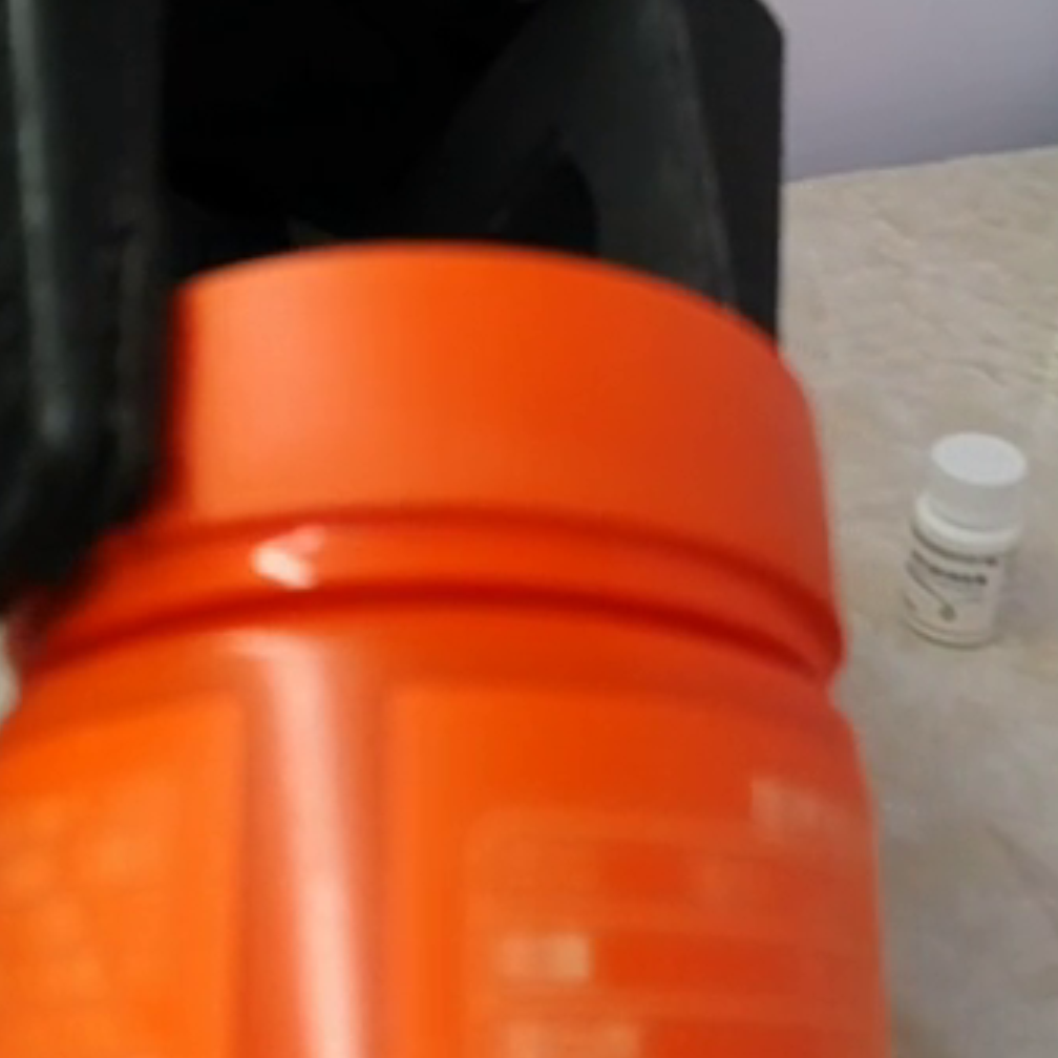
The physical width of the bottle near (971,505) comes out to 3.0 cm.
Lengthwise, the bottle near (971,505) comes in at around 6.5 cm.
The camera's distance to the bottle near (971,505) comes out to 45.3 cm.
